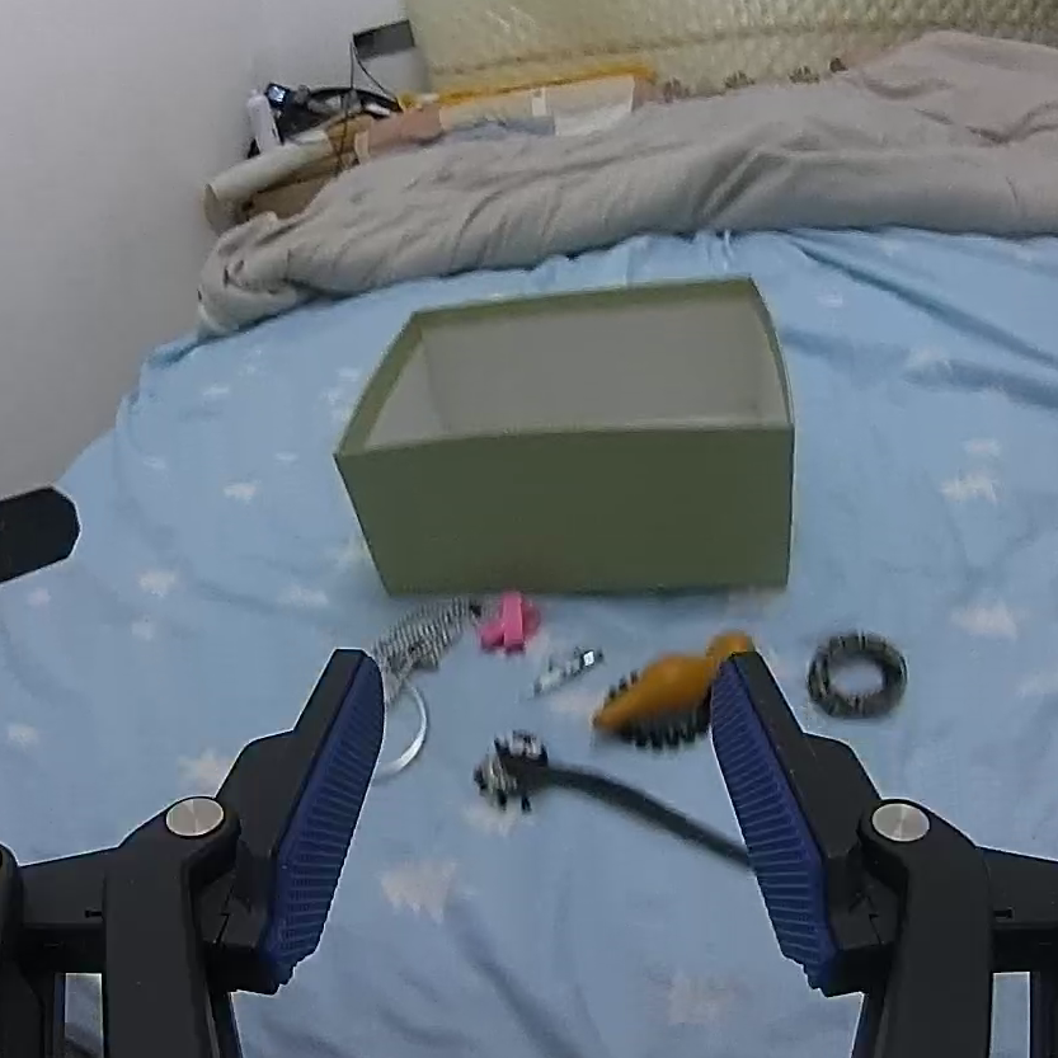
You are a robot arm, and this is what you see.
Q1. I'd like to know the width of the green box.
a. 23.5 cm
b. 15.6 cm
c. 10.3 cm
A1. a. 23.5 cm

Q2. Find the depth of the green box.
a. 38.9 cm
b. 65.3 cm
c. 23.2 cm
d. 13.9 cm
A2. a. 38.9 cm

